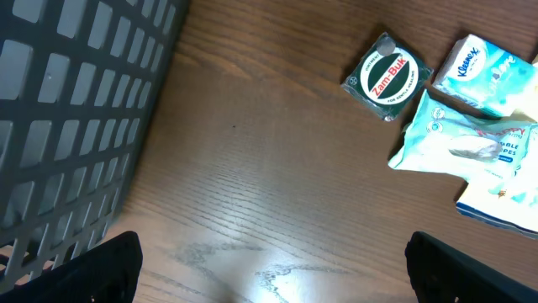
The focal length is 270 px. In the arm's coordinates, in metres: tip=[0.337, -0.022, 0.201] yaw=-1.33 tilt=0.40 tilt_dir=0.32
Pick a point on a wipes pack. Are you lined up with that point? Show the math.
Wipes pack: at (484, 76)
Where the gripper would land: (276, 171)
Error right in the image ≈ 0.197 m
Error up in the image ≈ 0.098 m
Image right, in the arm's axes = (cos(yaw), sin(yaw)) = (cos(-1.33), sin(-1.33)) = (0.238, -0.971)
Image up, in the arm's axes = (-sin(yaw), cos(yaw)) = (0.971, 0.238)
Move = error right × image right + error up × image up = 0.197 × (0.238, -0.971) + 0.098 × (0.971, 0.238) = (0.142, -0.168) m
Target = tip + move = (0.337, -0.022) + (0.142, -0.168) = (0.479, -0.190) m
Length of the move = √(0.142² + (-0.168)²) = 0.220 m
Lined up (within 0.02 m)? 0.220 ≥ 0.02, so no
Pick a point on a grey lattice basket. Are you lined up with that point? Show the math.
Grey lattice basket: at (87, 47)
Where the gripper would land: (276, 171)
Error right in the image ≈ -0.107 m
Error up in the image ≈ 0.089 m
Image right, in the arm's axes = (cos(yaw), sin(yaw)) = (cos(-1.33), sin(-1.33)) = (0.238, -0.971)
Image up, in the arm's axes = (-sin(yaw), cos(yaw)) = (0.971, 0.238)
Move = error right × image right + error up × image up = -0.107 × (0.238, -0.971) + 0.089 × (0.971, 0.238) = (0.061, 0.125) m
Target = tip + move = (0.337, -0.022) + (0.061, 0.125) = (0.398, 0.103) m
Length of the move = √(0.061² + 0.125²) = 0.139 m
Lined up (within 0.02 m)? 0.139 ≥ 0.02, so no
